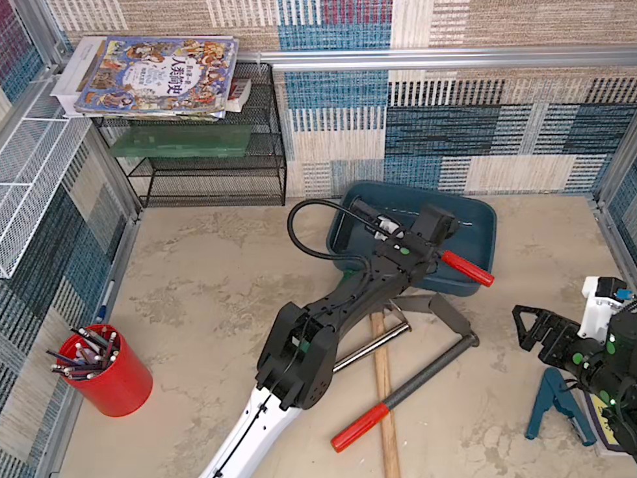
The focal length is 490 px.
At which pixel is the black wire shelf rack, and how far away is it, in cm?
(249, 180), 121.6 cm
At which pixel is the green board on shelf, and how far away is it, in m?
(139, 140), 1.012 m
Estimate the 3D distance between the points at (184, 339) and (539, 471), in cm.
71.7
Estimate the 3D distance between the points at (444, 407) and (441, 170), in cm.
57.3
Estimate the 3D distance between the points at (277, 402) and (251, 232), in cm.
58.0
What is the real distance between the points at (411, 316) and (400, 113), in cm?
44.4
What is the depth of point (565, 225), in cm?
119.9
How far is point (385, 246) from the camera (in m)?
0.813
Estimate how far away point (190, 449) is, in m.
0.858
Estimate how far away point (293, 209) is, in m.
0.895
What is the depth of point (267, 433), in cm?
66.5
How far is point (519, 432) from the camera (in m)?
0.875
